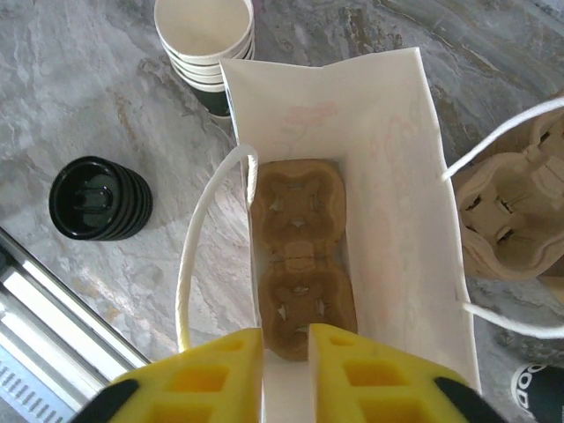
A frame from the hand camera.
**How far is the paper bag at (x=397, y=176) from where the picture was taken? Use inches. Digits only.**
9.5

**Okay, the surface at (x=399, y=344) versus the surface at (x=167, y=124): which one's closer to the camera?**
surface at (x=399, y=344)

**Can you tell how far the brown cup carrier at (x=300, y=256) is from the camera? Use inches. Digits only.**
15.5

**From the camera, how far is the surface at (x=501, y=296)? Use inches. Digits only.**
17.1

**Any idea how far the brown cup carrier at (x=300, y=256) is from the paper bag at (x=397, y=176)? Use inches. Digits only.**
7.1

